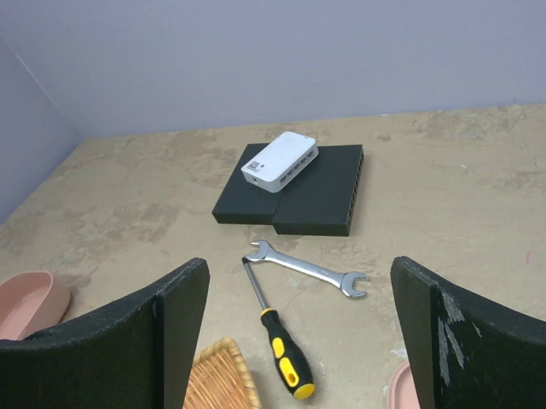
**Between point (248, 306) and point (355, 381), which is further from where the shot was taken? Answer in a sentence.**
Given point (355, 381) and point (248, 306), the farther one from the lens is point (248, 306).

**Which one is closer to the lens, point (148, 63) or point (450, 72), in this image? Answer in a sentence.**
When point (148, 63) and point (450, 72) are compared by distance to the camera, the closer is point (450, 72).

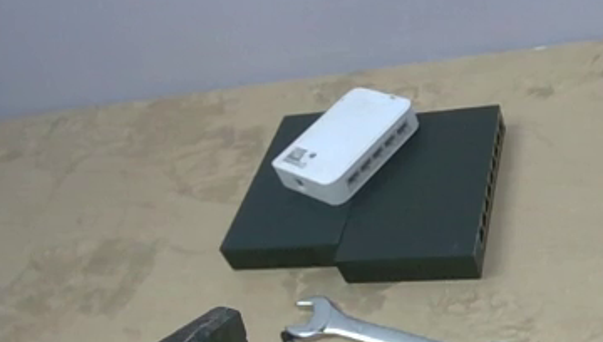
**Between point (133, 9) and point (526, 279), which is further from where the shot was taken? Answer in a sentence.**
Given point (526, 279) and point (133, 9), the farther one from the lens is point (133, 9).

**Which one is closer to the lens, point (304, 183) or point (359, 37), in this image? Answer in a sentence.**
When point (304, 183) and point (359, 37) are compared by distance to the camera, the closer is point (304, 183).

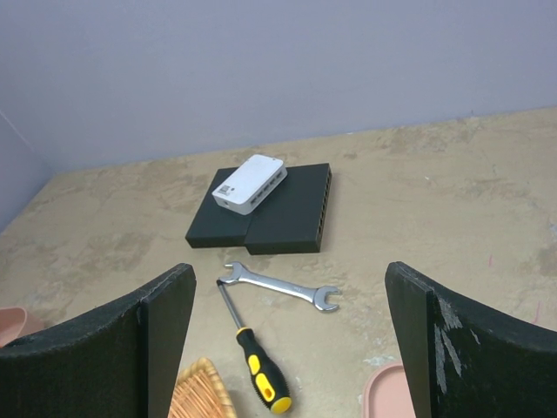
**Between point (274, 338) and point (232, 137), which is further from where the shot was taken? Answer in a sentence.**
Given point (232, 137) and point (274, 338), the farther one from the lens is point (232, 137).

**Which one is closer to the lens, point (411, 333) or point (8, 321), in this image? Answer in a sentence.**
When point (411, 333) and point (8, 321) are compared by distance to the camera, the closer is point (411, 333).

